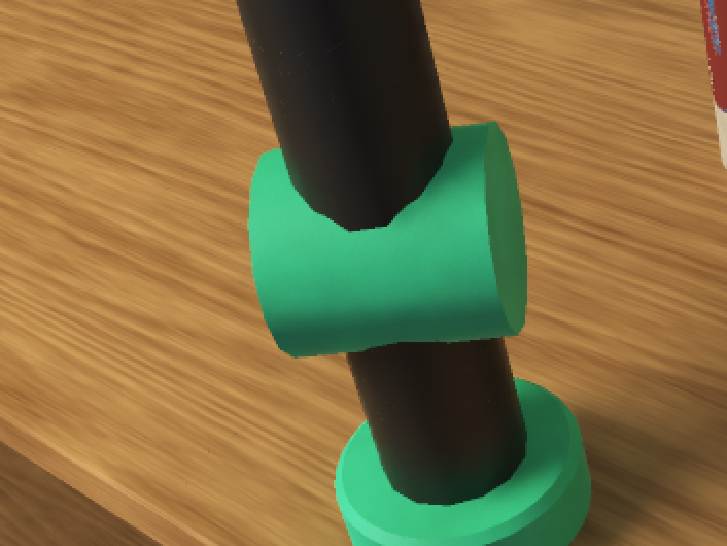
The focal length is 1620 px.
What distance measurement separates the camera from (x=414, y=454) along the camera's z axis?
2.156ft

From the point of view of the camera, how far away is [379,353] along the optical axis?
62.7 cm

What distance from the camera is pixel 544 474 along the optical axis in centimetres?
67.1

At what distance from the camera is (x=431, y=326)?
60.4 centimetres

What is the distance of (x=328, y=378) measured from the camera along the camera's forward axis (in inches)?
32.02
